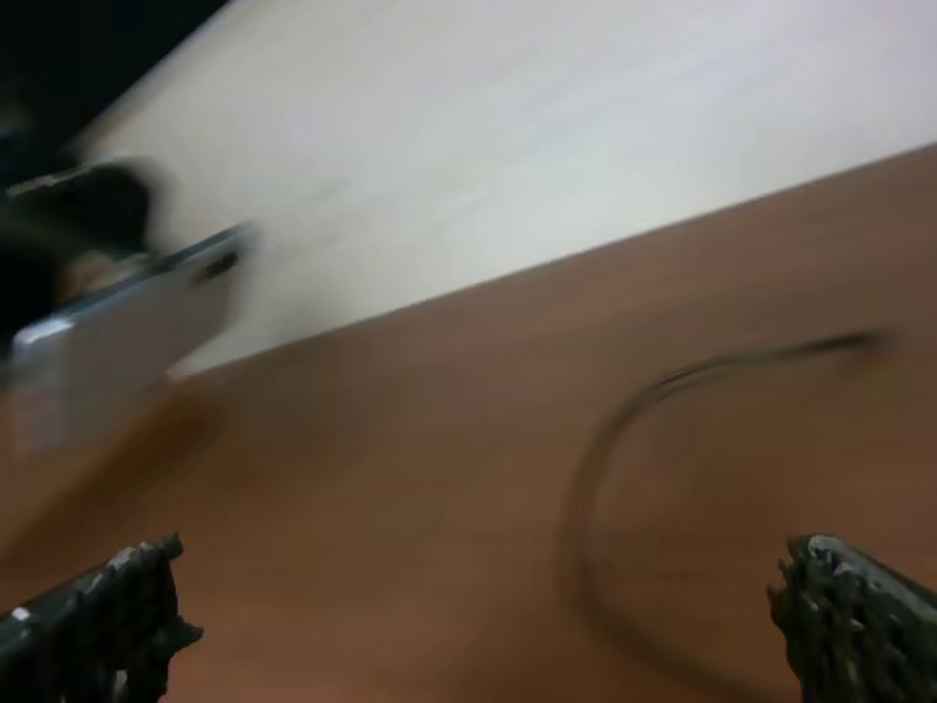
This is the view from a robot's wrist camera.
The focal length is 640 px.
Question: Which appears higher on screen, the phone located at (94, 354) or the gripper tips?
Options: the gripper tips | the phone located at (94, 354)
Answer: the phone located at (94, 354)

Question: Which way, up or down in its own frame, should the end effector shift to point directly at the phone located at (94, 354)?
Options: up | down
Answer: down

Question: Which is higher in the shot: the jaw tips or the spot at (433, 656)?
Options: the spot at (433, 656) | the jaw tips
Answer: the jaw tips

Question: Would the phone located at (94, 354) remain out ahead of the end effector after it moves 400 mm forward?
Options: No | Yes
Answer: No

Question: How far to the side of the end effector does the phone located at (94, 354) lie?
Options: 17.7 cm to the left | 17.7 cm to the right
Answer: 17.7 cm to the left

